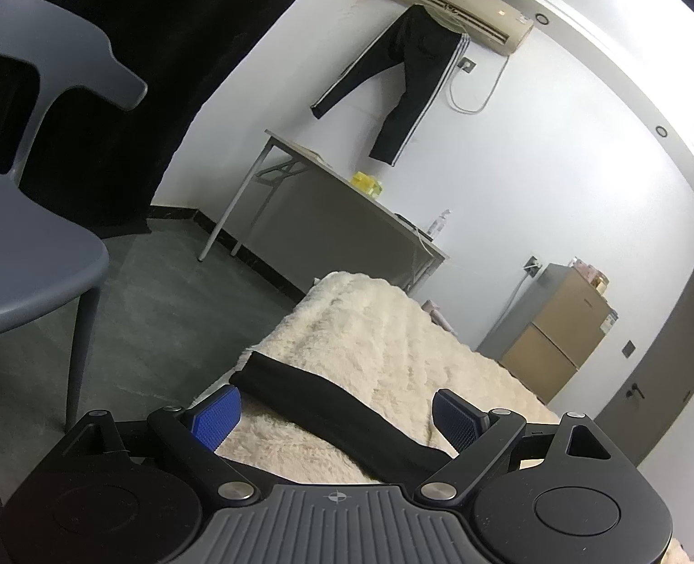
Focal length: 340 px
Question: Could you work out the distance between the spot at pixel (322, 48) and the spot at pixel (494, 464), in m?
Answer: 2.3 meters

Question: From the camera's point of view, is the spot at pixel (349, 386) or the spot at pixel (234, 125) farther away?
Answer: the spot at pixel (234, 125)

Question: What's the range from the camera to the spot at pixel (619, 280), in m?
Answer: 1.6 meters

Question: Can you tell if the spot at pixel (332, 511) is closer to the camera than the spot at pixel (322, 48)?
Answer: yes

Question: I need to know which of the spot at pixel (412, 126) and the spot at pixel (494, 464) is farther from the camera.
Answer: the spot at pixel (412, 126)

